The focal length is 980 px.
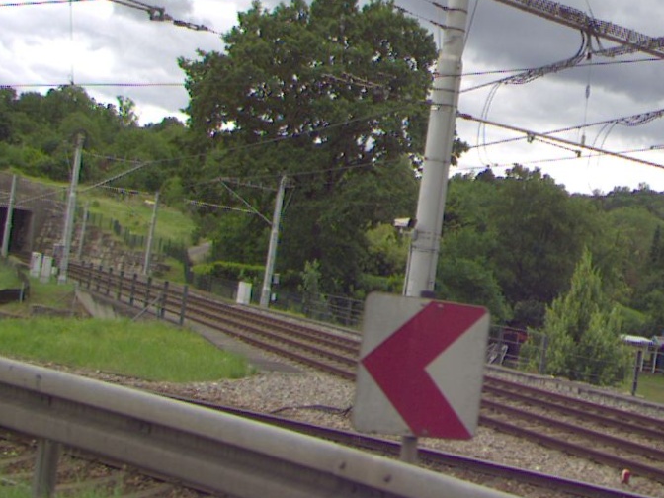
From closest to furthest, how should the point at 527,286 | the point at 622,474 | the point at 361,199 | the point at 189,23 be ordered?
the point at 189,23, the point at 622,474, the point at 361,199, the point at 527,286

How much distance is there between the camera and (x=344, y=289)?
65.5m

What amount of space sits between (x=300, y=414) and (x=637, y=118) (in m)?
9.61

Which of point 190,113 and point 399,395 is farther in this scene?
point 190,113

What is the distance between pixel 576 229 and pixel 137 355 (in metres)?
50.2

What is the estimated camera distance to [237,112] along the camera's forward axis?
64.8 metres

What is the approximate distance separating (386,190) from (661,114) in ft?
123

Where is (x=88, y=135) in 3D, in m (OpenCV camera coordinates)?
(-10.68, -4.89, 47.38)

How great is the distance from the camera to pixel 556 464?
12462 mm

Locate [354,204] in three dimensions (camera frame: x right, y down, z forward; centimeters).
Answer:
(140, -247, 5669)

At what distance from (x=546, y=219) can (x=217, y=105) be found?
916 inches

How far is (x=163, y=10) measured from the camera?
11.0 meters

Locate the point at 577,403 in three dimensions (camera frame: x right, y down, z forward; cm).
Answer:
(549, 336, 2132)

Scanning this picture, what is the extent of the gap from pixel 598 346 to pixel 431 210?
27.9m

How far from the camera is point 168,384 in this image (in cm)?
1707

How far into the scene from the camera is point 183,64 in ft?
203

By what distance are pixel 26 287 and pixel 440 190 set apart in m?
34.6

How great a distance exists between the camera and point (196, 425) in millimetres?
12925

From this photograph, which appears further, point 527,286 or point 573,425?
point 527,286

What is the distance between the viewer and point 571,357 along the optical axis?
40.9 m

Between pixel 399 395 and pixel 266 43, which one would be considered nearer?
pixel 399 395

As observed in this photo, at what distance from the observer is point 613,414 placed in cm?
2018

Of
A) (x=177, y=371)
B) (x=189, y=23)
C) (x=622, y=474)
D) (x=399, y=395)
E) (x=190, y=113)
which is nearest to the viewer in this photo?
(x=399, y=395)
